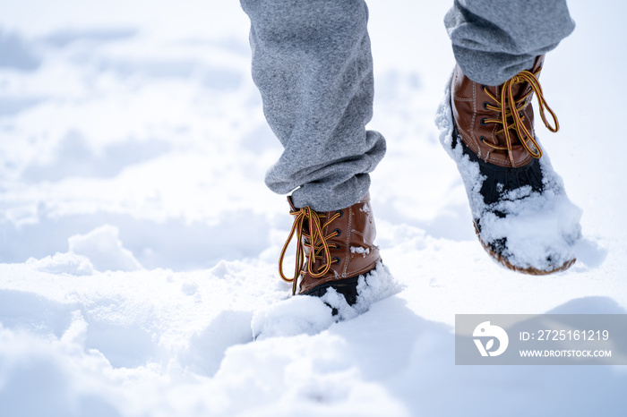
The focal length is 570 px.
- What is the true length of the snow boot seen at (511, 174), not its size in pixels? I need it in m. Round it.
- It measures roughly 0.29m.
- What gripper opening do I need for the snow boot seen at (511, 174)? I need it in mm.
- Around 111mm across.
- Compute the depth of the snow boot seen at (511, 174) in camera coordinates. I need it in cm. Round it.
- Approximately 74cm.
